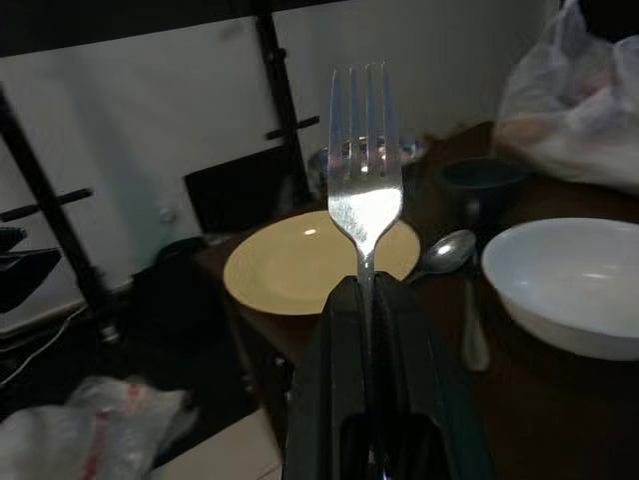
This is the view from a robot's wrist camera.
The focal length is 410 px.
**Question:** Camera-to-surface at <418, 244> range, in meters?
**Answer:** around 0.399 m

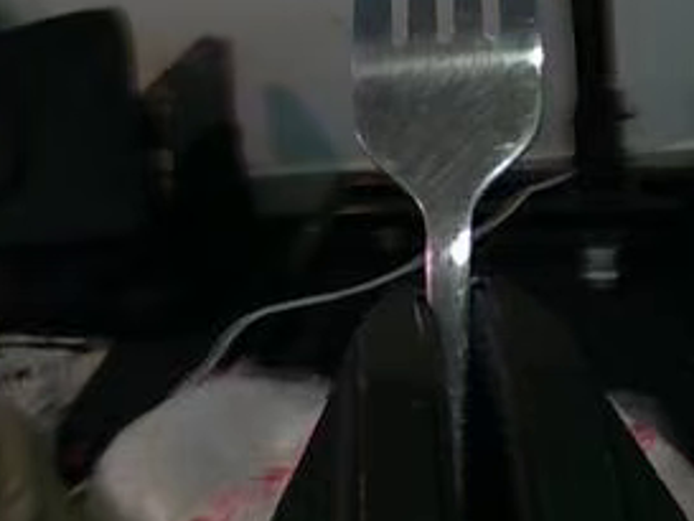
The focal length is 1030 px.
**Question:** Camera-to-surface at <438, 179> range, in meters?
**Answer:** around 0.114 m

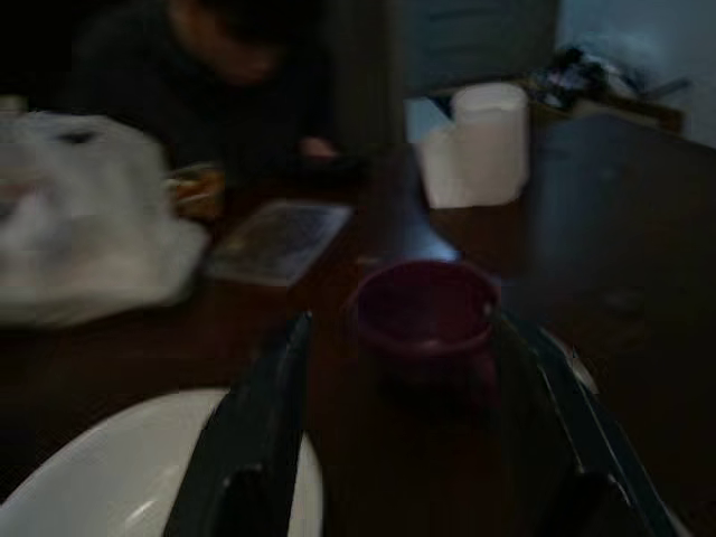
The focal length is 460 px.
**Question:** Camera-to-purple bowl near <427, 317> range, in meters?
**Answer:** around 0.325 m

